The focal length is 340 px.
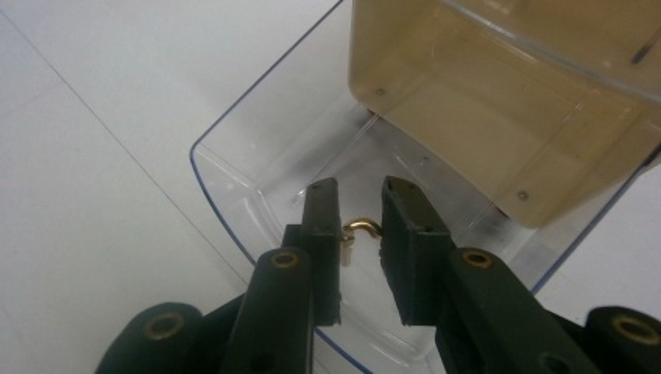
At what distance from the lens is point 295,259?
7.3 centimetres

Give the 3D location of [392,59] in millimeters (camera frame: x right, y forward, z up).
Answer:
(37, 202, 76)

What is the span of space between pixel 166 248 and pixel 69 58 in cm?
17.6

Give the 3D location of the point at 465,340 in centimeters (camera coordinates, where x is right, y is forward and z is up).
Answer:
(2.5, 6.3, -2.9)

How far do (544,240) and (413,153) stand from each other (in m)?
0.081

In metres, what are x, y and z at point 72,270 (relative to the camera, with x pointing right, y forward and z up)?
(-0.134, 0.175, -0.044)

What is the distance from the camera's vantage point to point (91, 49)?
248 mm

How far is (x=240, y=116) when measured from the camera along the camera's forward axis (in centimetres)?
21.6

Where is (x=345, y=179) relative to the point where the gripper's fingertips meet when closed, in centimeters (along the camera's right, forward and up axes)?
(0.0, 8.1, 1.0)

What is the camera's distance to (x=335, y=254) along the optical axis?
7.9 cm

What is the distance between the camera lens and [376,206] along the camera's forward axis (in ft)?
0.607

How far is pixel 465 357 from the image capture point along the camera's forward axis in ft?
0.202

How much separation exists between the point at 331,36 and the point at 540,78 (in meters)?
0.139

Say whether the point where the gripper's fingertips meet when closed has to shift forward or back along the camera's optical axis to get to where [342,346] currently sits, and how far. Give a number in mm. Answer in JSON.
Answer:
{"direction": "forward", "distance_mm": 42}

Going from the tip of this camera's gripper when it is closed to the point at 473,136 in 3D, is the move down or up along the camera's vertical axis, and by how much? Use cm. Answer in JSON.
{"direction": "up", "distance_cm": 3.4}

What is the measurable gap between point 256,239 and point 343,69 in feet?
0.422

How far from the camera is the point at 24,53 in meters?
0.248

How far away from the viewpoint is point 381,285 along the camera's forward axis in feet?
0.545

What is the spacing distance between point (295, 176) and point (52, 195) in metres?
0.142

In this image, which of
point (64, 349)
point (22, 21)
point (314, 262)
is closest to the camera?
point (314, 262)

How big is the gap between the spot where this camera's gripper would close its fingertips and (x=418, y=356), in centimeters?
8.6

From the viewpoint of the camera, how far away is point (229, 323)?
65 millimetres

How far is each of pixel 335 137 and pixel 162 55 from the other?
145 millimetres

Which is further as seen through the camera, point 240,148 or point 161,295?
point 240,148

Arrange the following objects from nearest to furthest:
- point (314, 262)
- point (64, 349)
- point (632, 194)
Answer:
point (314, 262), point (64, 349), point (632, 194)

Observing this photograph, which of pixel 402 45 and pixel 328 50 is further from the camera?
pixel 328 50

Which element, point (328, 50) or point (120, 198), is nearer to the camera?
point (120, 198)
